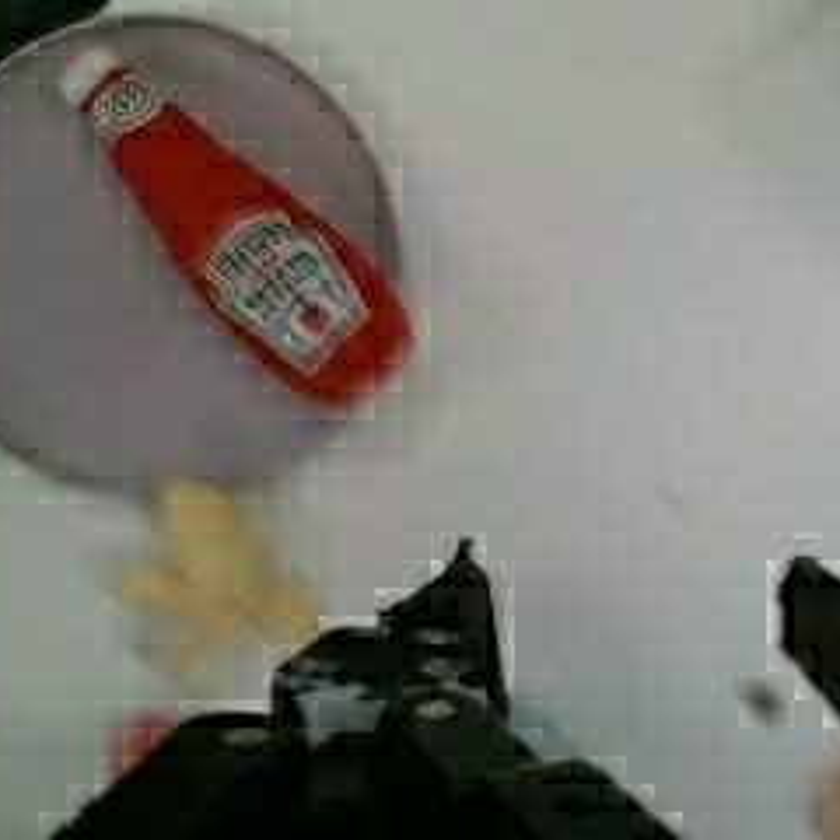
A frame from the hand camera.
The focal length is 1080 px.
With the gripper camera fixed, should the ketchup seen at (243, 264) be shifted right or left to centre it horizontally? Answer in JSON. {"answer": "right"}
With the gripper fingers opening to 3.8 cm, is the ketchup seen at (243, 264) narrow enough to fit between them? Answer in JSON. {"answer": false}
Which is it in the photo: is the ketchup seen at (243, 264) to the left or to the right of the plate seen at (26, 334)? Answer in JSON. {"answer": "right"}
